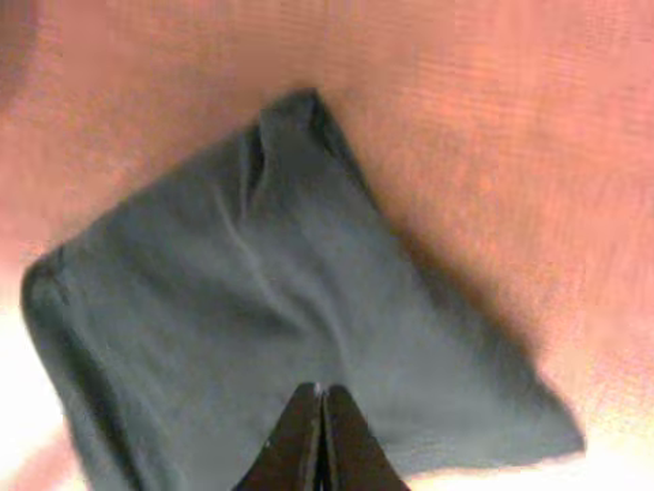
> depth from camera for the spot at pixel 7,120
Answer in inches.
approximately 13.4 inches
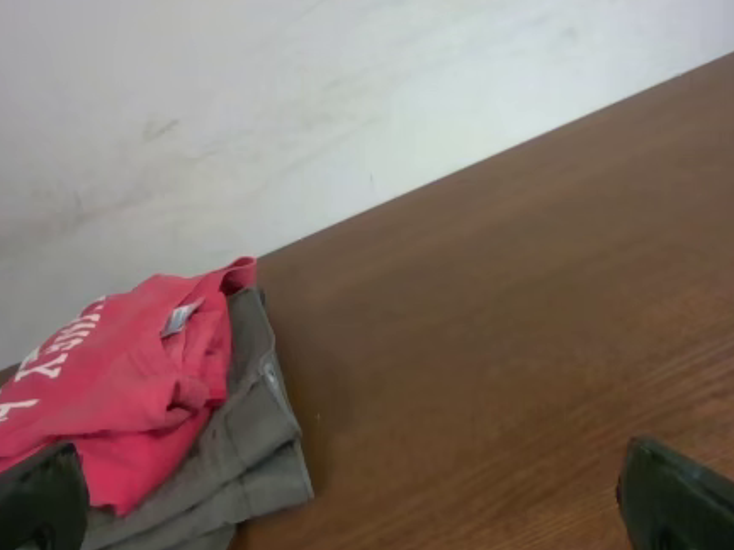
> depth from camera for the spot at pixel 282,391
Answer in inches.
approximately 13.1 inches
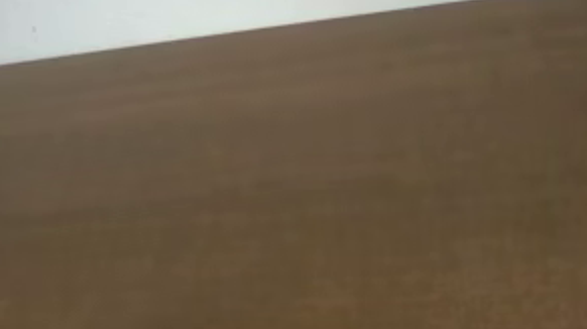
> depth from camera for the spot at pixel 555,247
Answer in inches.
approximately 13.2 inches
